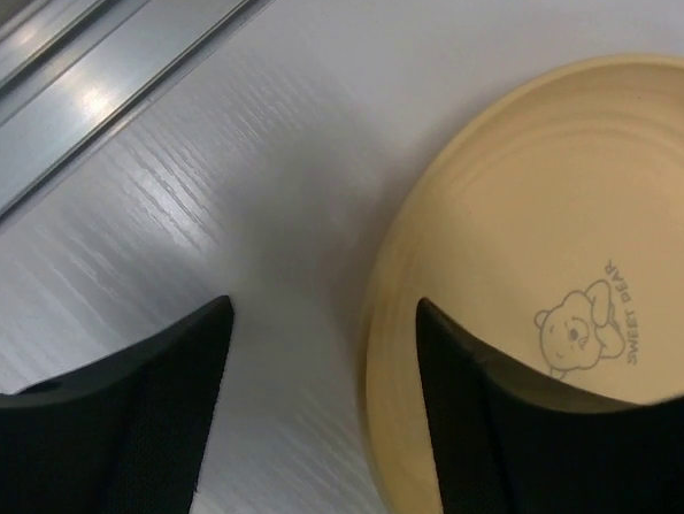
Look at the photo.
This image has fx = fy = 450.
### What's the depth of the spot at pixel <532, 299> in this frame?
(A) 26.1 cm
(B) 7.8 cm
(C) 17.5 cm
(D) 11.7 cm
(C)

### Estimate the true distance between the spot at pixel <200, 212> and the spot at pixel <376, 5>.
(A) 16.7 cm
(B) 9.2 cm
(B)

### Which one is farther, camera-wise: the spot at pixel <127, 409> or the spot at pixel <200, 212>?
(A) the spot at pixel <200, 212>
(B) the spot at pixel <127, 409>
(A)

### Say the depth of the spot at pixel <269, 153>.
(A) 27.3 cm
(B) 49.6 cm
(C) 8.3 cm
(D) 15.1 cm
(D)

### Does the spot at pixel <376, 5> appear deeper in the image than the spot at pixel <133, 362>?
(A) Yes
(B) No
(A)

